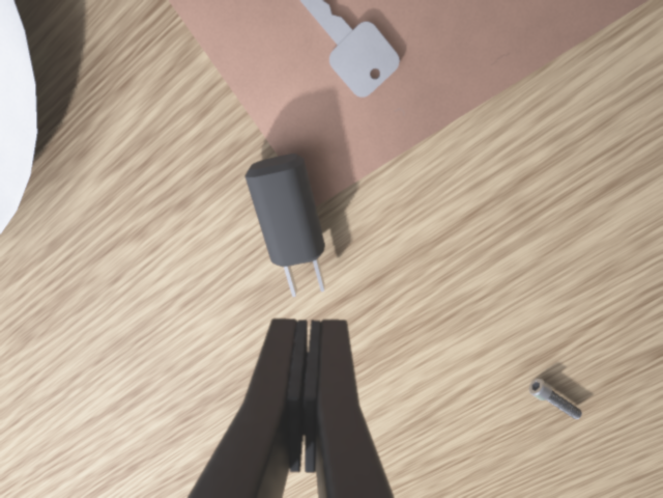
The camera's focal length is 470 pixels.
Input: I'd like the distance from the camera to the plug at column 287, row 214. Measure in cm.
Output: 18.3 centimeters.
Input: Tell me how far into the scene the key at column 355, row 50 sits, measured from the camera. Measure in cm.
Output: 17.3 centimeters.
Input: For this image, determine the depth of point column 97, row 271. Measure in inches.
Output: 8.6 inches.
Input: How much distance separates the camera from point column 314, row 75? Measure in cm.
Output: 18.0 centimeters.
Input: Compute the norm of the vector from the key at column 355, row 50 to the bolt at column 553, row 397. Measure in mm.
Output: 188 millimeters.
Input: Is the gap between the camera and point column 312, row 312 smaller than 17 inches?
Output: Yep.
